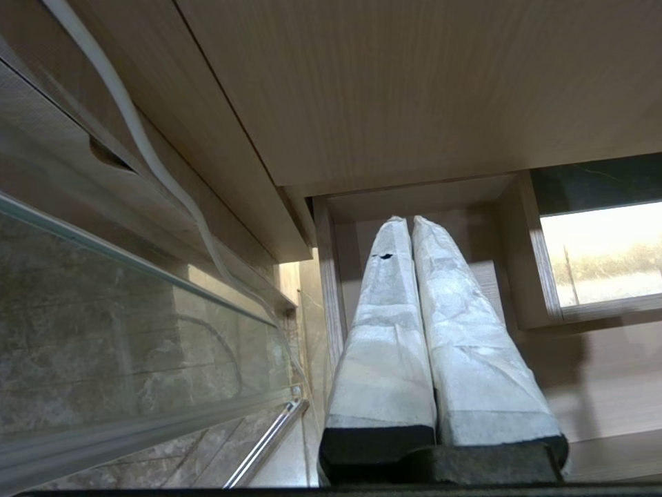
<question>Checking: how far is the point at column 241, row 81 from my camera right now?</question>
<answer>28.6 cm</answer>
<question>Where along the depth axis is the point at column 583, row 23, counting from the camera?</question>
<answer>25.9 cm</answer>
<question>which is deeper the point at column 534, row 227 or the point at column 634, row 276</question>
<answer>the point at column 634, row 276</answer>
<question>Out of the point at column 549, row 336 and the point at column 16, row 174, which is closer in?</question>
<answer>the point at column 16, row 174</answer>
